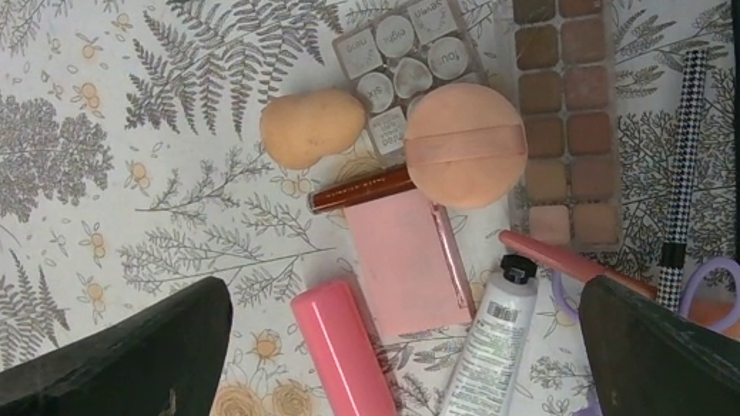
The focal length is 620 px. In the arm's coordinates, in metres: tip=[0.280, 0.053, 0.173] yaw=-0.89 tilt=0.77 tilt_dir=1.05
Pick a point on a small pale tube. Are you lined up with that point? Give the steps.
Small pale tube: at (489, 351)
Going straight down, the gripper lands at: (519, 194)
Gap right in the picture ≈ -0.011 m
Gap up in the picture ≈ -0.077 m
Picture right, in the arm's axes = (cos(yaw), sin(yaw)) = (cos(-0.89), sin(-0.89)) = (0.629, -0.777)
Picture up, in the arm's axes = (-sin(yaw), cos(yaw)) = (0.777, 0.629)
Move = gap right · picture right + gap up · picture up = -0.011 · (0.629, -0.777) + (-0.077) · (0.777, 0.629) = (-0.067, -0.040) m
New position = tip + move = (0.280, 0.053) + (-0.067, -0.040) = (0.213, 0.013) m
Length of the move = √((-0.067)² + (-0.040)²) = 0.078 m
Lined up (within 0.02 m)? 0.078 ≥ 0.02, so no
